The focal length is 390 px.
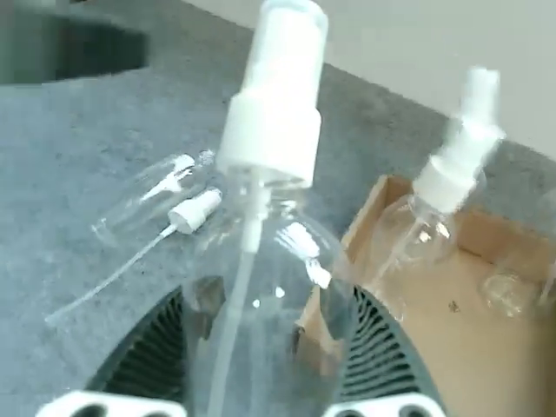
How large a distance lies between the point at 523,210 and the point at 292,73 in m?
0.345

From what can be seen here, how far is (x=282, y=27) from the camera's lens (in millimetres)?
79

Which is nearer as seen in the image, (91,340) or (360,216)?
(91,340)

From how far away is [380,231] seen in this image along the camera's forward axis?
0.726ft

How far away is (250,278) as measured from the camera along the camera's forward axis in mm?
86

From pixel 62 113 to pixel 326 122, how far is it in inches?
10.51

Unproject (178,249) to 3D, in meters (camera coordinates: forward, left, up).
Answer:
(0.289, 0.081, -0.030)

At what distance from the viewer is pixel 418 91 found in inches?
17.77

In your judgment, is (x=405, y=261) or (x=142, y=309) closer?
(x=405, y=261)

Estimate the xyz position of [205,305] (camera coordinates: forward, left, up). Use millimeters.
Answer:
(92, 20, -23)

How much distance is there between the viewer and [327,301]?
91 millimetres

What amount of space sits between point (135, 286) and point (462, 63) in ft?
1.237

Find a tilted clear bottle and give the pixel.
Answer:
(261, 287)

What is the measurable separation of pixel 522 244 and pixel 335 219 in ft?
0.447

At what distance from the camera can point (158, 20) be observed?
557 mm

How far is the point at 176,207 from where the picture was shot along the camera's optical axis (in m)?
0.292

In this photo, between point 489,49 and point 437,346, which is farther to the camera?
point 489,49

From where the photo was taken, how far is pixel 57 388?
0.711 feet
